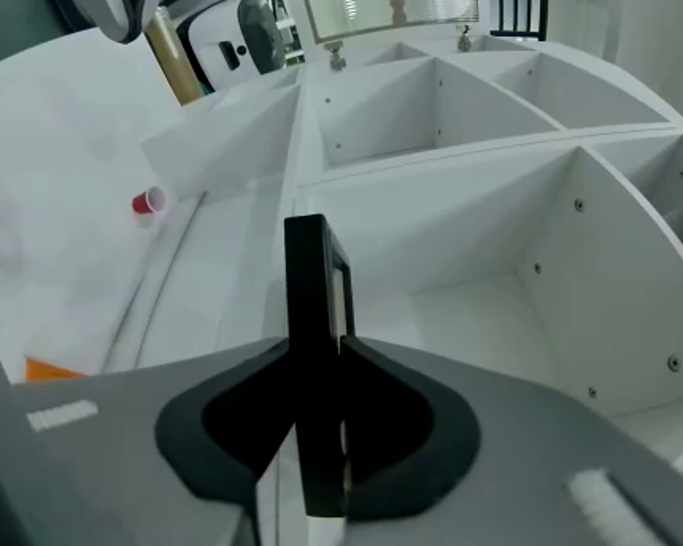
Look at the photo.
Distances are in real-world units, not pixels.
How far does the spot at pixel (140, 103) sit from the spot at pixel (451, 257)?

Around 95.3 cm, point to point.

what is distance of the spot at pixel (280, 15) to the camera

346.1 cm from the camera.

From the camera, how far is the spot at pixel (429, 124)?

Approximately 54.4 cm.

